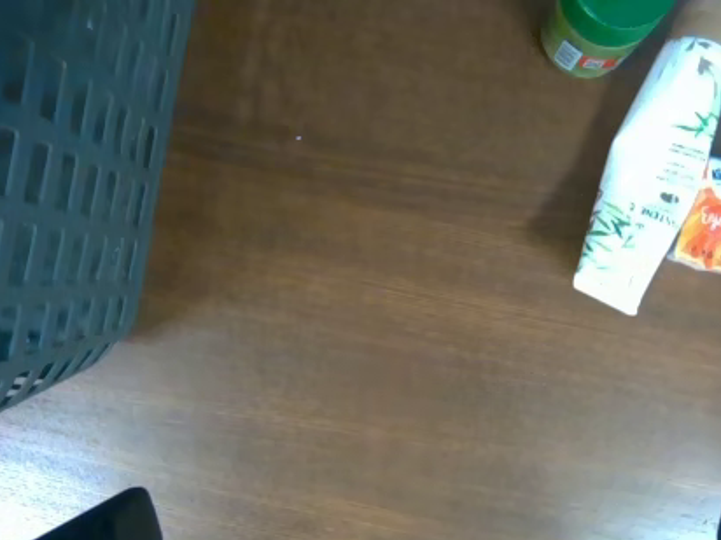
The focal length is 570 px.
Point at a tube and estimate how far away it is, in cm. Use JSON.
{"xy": [655, 172], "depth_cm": 38.9}
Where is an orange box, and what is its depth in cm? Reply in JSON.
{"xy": [713, 242], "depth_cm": 40.0}
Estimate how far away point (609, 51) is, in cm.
36.2
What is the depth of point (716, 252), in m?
0.400
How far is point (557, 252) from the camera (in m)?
0.421
